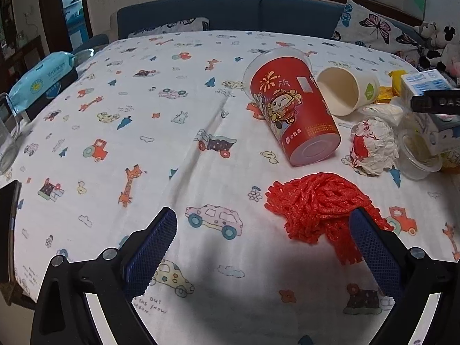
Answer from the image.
(1) Need depth of the red cup from the camera.
(a) 21.3 centimeters
(b) 41.0 centimeters
(c) 78.7 centimeters
(d) 11.1 centimeters
Solution: a
(2) Does the red cup fit in 3 centimeters of space side to side?
(a) No
(b) Yes
Solution: a
